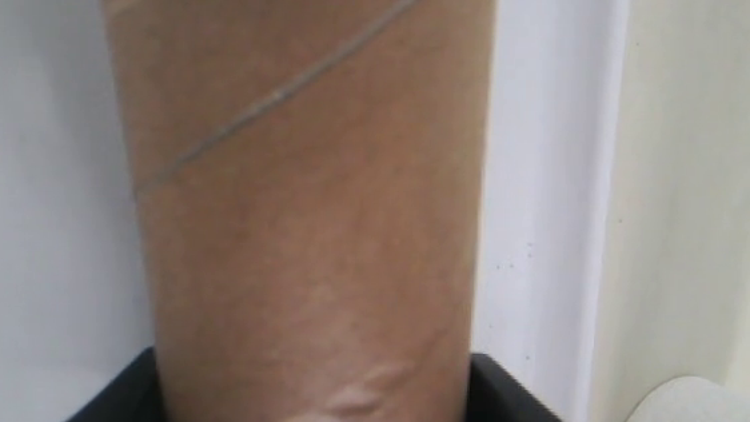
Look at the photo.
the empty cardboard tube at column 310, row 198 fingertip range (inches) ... 2
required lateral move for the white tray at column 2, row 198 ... left
